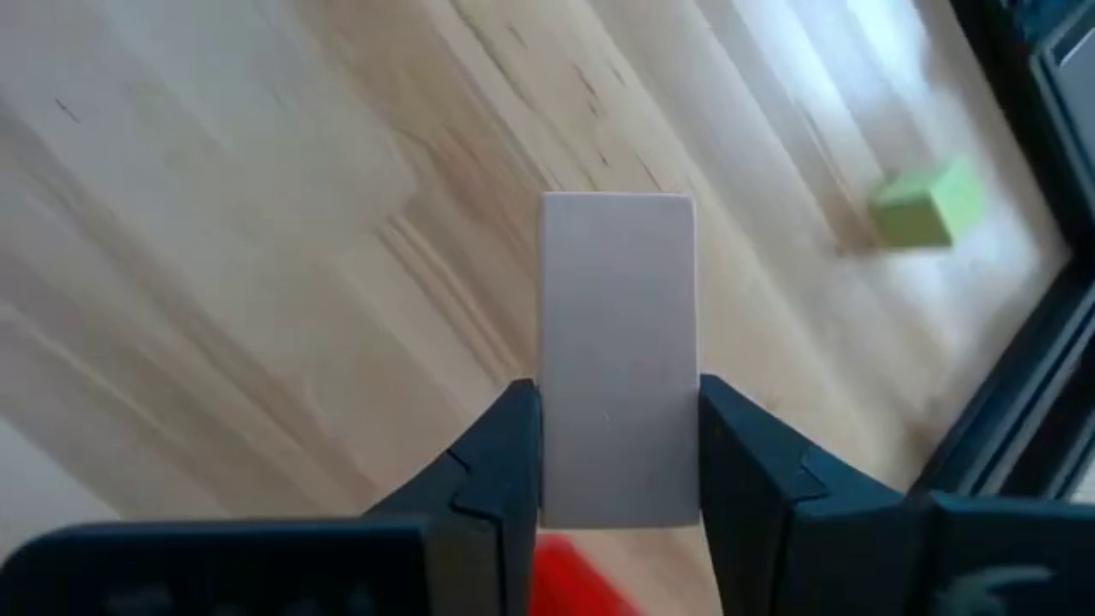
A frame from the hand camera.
- compared to the green cube at x=929, y=204, is the plain wooden block at x=618, y=238 closer to or farther from the camera?
- closer
- Given that the plain wooden block at x=618, y=238 won't move, must the green cube at x=929, y=204 go left or right to reach it?
- left
- Is the measured width of the plain wooden block at x=618, y=238 below 1.4 centimetres? Yes or no?
- no
